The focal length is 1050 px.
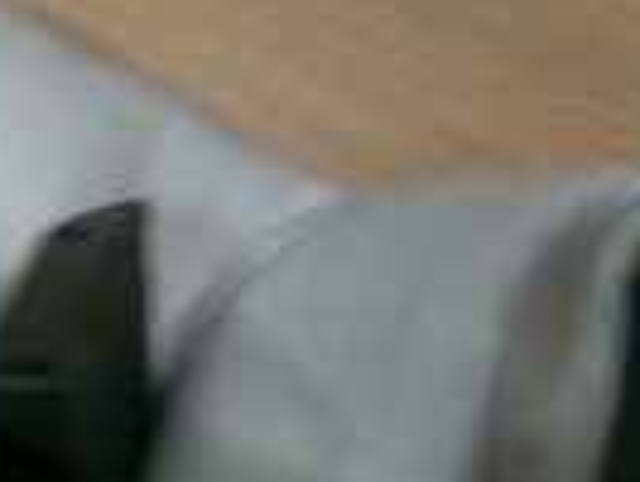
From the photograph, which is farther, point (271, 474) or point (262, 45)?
point (262, 45)

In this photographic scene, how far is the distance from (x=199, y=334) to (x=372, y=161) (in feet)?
0.105

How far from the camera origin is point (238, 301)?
9.9cm

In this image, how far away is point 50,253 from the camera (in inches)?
3.58

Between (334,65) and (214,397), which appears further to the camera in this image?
(334,65)

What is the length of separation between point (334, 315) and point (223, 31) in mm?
51

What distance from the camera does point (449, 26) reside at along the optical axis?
13.0 cm

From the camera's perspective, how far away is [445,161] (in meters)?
0.121

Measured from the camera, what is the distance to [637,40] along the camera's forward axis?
12.8cm

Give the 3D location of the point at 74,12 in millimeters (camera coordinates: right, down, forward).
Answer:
(-32, -30, 135)

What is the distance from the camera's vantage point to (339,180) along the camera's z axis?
112 millimetres

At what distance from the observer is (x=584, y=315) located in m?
0.096

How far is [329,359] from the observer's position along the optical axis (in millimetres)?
94

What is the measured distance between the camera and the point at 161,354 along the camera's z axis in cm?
10.0

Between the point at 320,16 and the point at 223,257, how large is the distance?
4.3 centimetres

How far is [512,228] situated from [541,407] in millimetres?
16

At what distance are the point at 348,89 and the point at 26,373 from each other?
2.59 inches

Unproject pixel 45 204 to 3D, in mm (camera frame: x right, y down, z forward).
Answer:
(-29, -4, 108)

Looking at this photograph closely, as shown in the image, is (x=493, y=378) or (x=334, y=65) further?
(x=334, y=65)

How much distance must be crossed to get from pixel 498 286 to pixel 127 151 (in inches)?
1.61

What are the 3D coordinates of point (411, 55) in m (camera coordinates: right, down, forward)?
(0.011, -0.023, 0.129)
